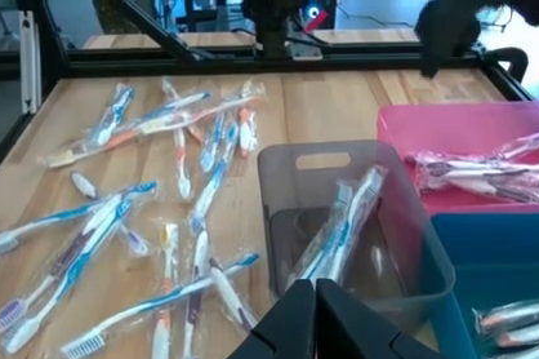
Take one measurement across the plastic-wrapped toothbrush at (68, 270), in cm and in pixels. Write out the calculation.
Actual size ≈ 18.2 cm
Opposite edges: (7, 353), (123, 198)
Size in pixels = √((123 − 7)² + (353 − 198)²) = 194 px
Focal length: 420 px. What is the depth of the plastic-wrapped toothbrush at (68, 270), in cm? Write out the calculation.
Distance from the camera = focal length × actual size / size in pixels = 420 × 18.2 / 194 = 39.4 cm
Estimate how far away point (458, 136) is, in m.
0.525
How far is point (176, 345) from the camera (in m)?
0.349
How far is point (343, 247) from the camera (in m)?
0.373
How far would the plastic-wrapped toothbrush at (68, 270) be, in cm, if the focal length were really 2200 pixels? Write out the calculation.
Distance from the camera = focal length × actual size / size in pixels = 2200 × 18.2 / 194 = 206.4 cm
